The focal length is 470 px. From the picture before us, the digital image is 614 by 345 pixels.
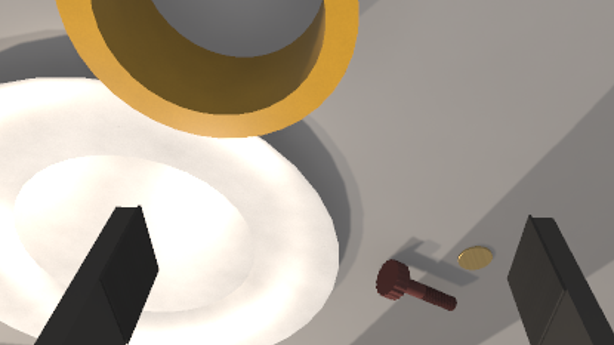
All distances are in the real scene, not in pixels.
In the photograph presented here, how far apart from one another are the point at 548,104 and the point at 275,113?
0.14 meters

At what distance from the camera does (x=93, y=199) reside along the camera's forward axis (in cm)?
27.4

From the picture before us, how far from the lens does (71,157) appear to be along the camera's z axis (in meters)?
0.25

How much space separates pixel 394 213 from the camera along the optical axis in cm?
28.0

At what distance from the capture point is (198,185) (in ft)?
0.87

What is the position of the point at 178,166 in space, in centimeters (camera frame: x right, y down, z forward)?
(-6.8, -0.3, 25.5)

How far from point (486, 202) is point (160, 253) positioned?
201mm

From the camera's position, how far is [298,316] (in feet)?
1.07

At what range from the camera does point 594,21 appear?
198mm

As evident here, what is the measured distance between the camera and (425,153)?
249 millimetres

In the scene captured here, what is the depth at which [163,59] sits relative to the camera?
7.52 inches

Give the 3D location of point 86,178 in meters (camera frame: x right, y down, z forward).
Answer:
(-0.119, 0.003, 0.264)
